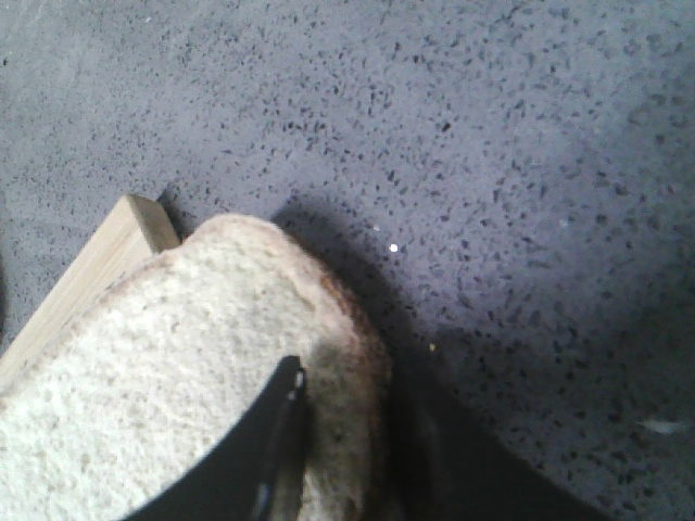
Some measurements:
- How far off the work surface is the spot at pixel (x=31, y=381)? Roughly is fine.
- around 2 inches
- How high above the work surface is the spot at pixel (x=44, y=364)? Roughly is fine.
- around 2 inches
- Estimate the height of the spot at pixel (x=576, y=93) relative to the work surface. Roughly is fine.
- around 0 inches
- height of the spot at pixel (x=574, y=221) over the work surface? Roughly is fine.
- around 0 inches
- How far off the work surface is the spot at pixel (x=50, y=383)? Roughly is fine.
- around 2 inches
